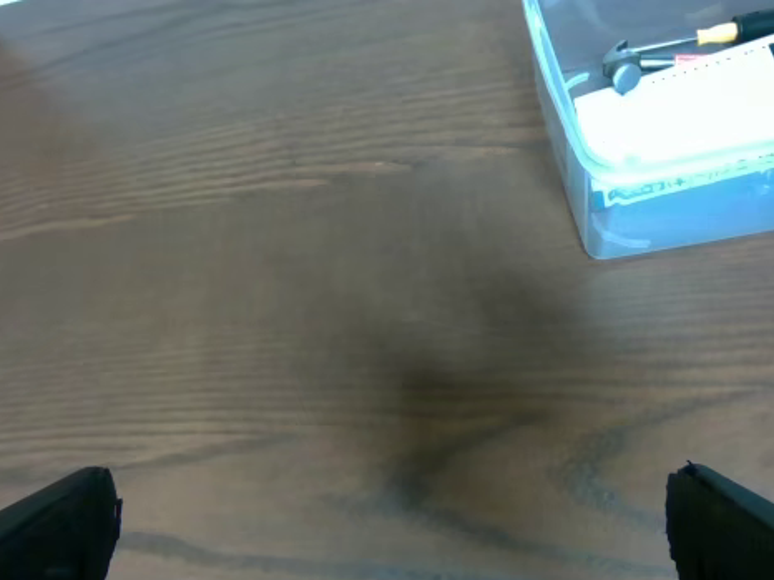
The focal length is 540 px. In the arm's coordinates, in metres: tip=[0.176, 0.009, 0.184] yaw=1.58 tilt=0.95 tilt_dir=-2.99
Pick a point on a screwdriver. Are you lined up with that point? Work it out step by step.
Screwdriver: pixel (751, 25)
Going straight down, the gripper lands at: (483, 547)
Offset right in the picture: about 0.199 m
Offset up in the picture: about 0.312 m
Picture right, in the arm's axes = (cos(yaw), sin(yaw)) = (cos(1.58), sin(1.58)) = (-0.009, 1.000)
Picture up, in the arm's axes = (-sin(yaw), cos(yaw)) = (-1.000, -0.009)
Move = offset right * picture right + offset up * picture up = 0.199 * (-0.009, 1.000) + 0.312 * (-1.000, -0.009) = (-0.314, 0.196) m
New position = tip + move = (0.176, 0.009) + (-0.314, 0.196) = (-0.138, 0.205) m
Length of the move = sqrt((-0.314)^2 + 0.196^2) = 0.370 m
Lined up (within 0.02 m)? 0.370 >= 0.02, so no
